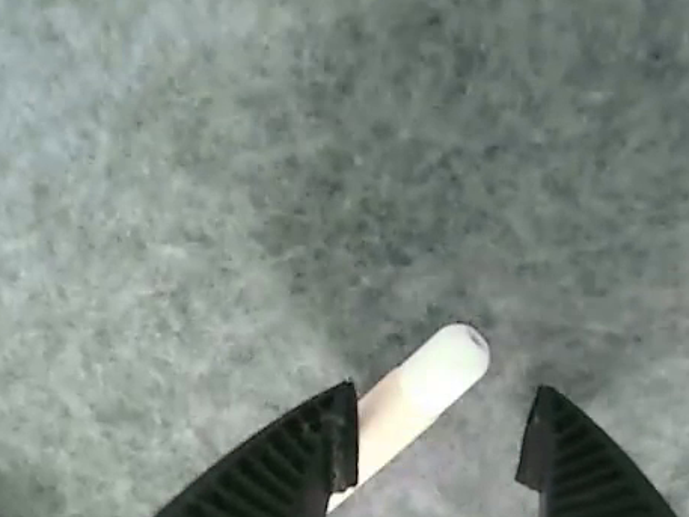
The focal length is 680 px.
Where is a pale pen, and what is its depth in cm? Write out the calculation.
Pixel: (412, 395)
Edge pixels: (373, 388), (417, 437)
Size in the image = √((417 - 373)² + (437 - 388)²) = 66 px
Real size ≈ 1.2 cm
Distance from the camera = focal length × real size / size in the image = 680 × 1.2 / 66 = 12.4 cm
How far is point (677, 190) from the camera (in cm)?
11.1
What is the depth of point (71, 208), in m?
0.14
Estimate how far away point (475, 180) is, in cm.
11.8
